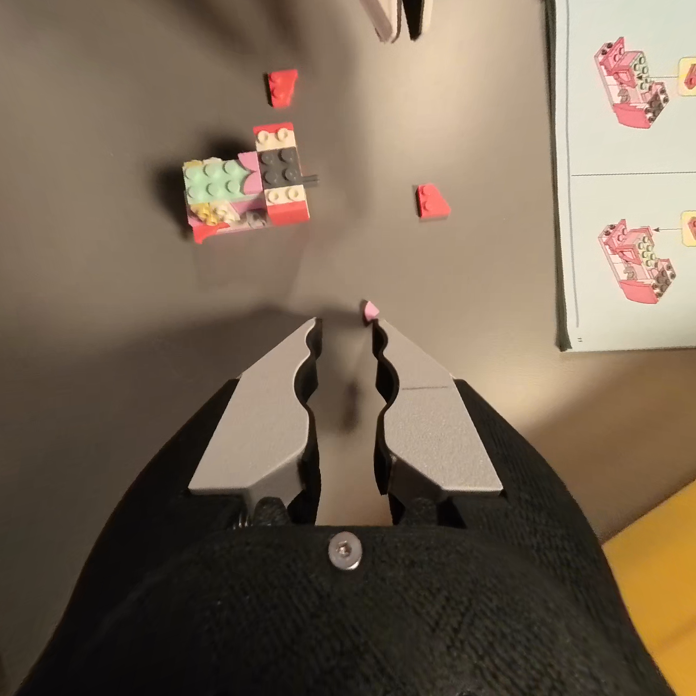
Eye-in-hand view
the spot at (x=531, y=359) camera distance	6 inches
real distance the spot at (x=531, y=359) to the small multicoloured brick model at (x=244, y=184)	7 inches
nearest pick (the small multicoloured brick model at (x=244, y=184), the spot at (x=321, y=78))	The small multicoloured brick model at (x=244, y=184)
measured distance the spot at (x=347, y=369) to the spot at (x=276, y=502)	4 inches
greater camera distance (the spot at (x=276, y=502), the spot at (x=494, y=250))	The spot at (x=494, y=250)
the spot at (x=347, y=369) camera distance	6 inches
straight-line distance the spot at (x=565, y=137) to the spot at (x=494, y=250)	3 inches
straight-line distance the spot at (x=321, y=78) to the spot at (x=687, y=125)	8 inches
